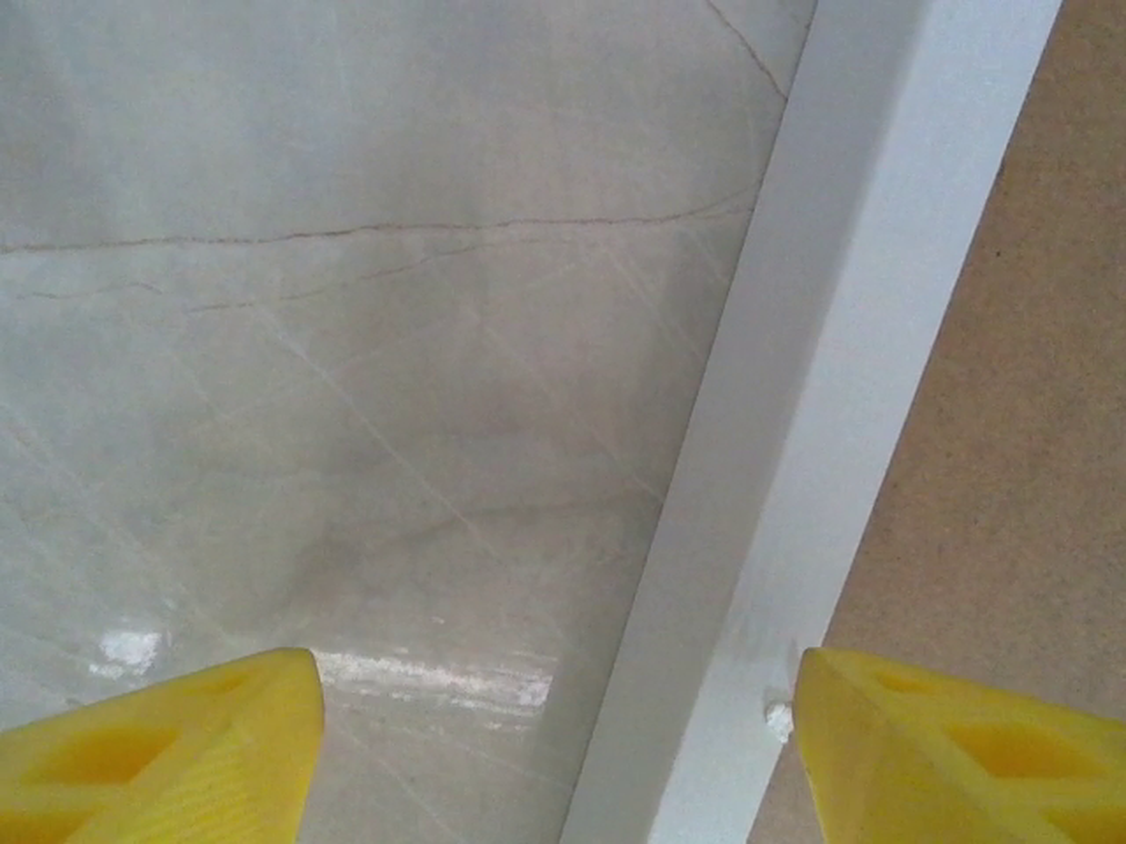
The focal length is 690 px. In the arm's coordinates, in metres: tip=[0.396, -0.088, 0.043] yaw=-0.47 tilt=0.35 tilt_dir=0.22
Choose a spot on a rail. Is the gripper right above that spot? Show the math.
Rail: at (847, 350)
Where the gripper would land: (519, 605)
Gap right in the image ≈ 0.037 m
Gap up in the image ≈ 0.044 m
Image right, in the arm's axes = (cos(yaw), sin(yaw)) = (cos(-0.47), sin(-0.47)) = (0.892, -0.453)
Image up, in the arm's axes = (-sin(yaw), cos(yaw)) = (0.453, 0.892)
Move = gap right × image right + gap up × image up = 0.037 × (0.892, -0.453) + 0.044 × (0.453, 0.892) = (0.053, 0.022) m
Goal = tip + move = (0.396, -0.088) + (0.053, 0.022) = (0.449, -0.066) m
Length of the move = √(0.053² + 0.022²) = 0.057 m
Lined up (within 0.02 m)? 0.057 ≥ 0.02, so no
